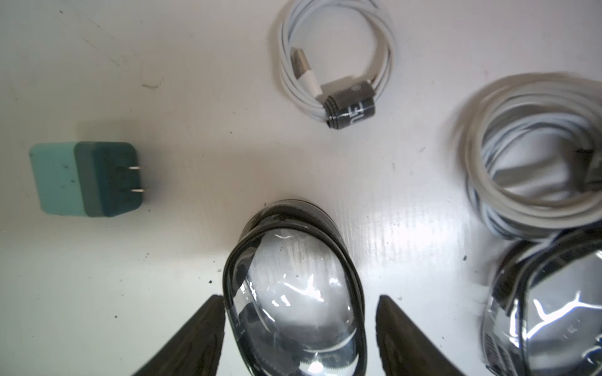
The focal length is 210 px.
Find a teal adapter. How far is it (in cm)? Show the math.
Pixel: (87, 178)
Edges: (85, 141), (87, 216)
Span in pixels = √((87 − 85)² + (216 − 141)²) = 75 px
Actual span ≈ 3.9 cm
Distance = focal length × actual span / span in pixels = 210 × 3.9 / 75 = 10.9 cm
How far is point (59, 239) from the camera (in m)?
0.153
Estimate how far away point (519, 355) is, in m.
0.109
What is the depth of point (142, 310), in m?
0.157
